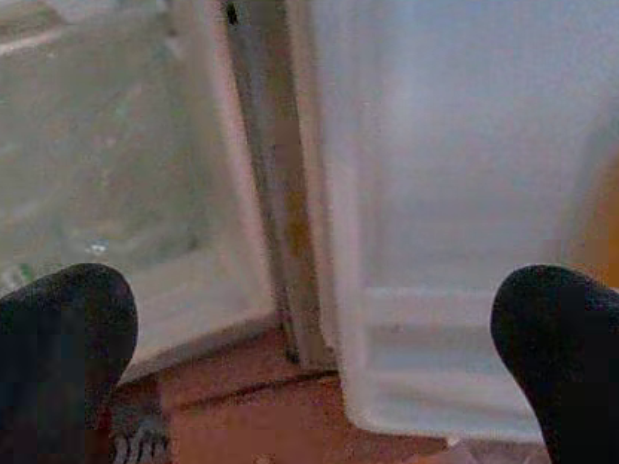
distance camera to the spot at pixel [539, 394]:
9cm
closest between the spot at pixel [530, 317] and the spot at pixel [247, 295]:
the spot at pixel [530, 317]
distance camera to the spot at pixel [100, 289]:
9cm
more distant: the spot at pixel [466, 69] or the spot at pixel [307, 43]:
the spot at pixel [466, 69]
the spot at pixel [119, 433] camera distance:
65cm
